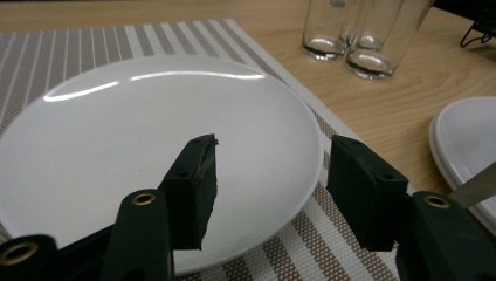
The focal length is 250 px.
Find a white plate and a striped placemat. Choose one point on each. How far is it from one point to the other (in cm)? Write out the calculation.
White plate: at (94, 143), depth ~ 17.1 cm
Striped placemat: at (314, 252), depth ~ 13.6 cm
Difference across the image ~ 15.1 cm
Depth difference = 17.1 - 13.6 = 3.5 cm
Total distance = sqrt(difference across the image**2 + depth difference**2) = sqrt(15.1**2 + 3.5**2) = 15.5 cm
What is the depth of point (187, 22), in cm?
35.8
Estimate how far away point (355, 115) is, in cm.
23.2
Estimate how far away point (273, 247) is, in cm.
13.6
